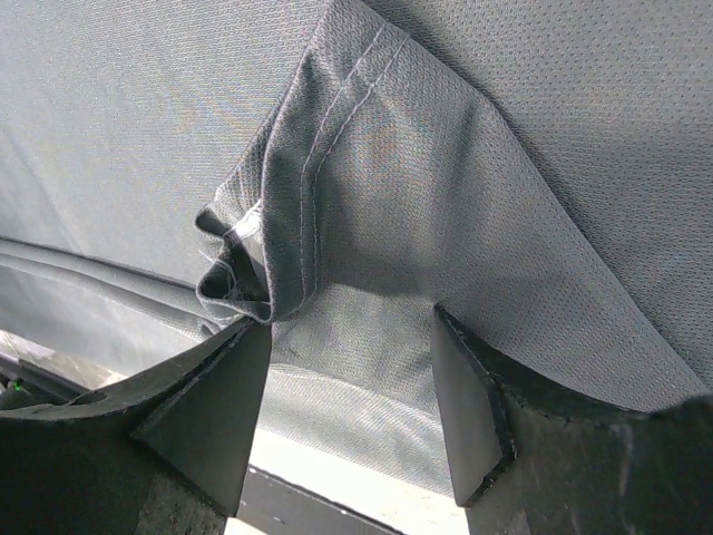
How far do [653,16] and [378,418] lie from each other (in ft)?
0.590

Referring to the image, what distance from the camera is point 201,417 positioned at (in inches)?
3.45

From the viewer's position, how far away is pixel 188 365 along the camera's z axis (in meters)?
0.095

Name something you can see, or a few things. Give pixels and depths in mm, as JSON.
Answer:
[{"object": "bunched hem", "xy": [240, 273], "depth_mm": 175}]

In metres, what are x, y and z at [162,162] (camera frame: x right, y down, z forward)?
(-0.080, -0.041, 0.171)

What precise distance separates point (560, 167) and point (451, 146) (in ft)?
0.088

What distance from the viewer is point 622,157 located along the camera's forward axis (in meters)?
0.097

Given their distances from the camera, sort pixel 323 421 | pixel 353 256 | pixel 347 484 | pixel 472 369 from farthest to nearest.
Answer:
pixel 347 484
pixel 323 421
pixel 353 256
pixel 472 369

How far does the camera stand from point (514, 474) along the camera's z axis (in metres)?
0.067

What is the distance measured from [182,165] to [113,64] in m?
0.040

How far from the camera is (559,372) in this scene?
140mm

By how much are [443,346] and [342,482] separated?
0.600ft

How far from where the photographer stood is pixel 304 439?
10.01 inches

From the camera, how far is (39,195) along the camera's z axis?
232mm

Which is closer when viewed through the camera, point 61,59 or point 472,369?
point 472,369

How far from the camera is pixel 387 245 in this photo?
0.142m

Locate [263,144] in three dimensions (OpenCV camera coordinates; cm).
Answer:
(-3.2, -3.7, 13.5)
